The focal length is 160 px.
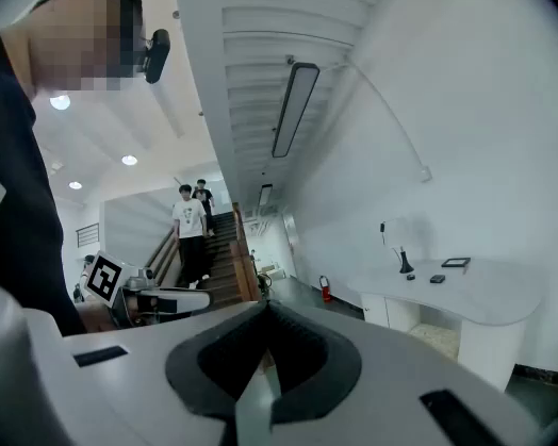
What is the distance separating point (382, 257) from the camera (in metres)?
1.40

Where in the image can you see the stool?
(442,335)

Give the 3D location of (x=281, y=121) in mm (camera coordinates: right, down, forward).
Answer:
(31, -955, 1380)

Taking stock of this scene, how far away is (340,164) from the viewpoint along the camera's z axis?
5.667 ft

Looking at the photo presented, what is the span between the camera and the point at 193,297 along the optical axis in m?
0.21

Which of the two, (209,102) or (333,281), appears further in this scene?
(333,281)

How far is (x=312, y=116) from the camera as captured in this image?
72.22 inches

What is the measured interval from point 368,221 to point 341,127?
3.401 feet

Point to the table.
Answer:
(462,285)

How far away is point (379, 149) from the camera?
1.18 metres

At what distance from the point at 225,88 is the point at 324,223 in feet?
6.65

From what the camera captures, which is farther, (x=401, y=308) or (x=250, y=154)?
(x=250, y=154)

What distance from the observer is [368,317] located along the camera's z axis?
960 mm

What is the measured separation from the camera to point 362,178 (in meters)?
1.46

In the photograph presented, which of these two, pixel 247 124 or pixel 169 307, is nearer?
pixel 169 307

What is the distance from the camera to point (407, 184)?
3.371ft

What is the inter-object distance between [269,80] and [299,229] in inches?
104.39

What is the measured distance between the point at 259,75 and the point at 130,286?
67.54 inches

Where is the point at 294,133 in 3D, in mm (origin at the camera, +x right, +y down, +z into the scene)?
(169, -948, 1584)
